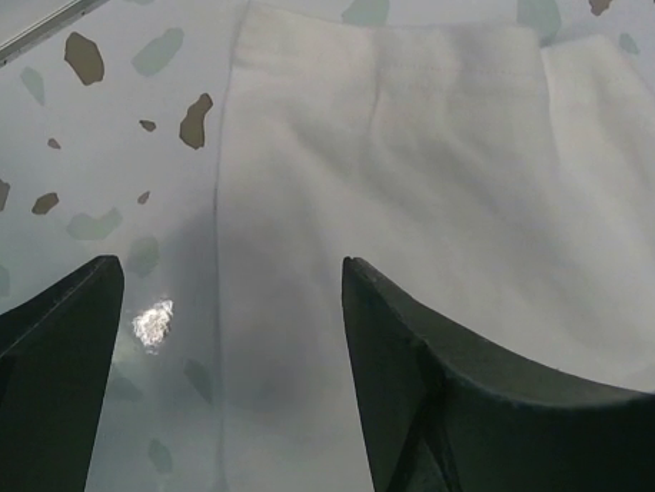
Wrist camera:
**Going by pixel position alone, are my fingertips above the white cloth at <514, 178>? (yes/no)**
No.

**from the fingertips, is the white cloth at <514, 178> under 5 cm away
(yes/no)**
No.

